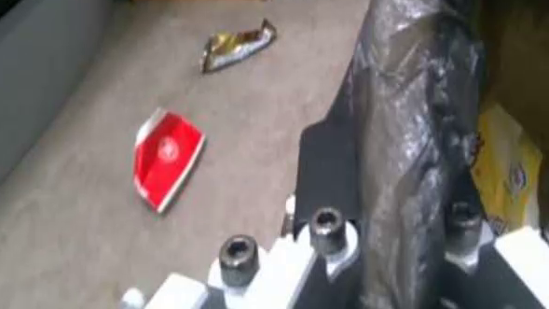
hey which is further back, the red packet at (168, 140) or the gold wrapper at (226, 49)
The gold wrapper.

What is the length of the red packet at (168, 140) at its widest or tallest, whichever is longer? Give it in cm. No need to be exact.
14 cm.

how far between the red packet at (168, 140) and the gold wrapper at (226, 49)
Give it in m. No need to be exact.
0.29 m.

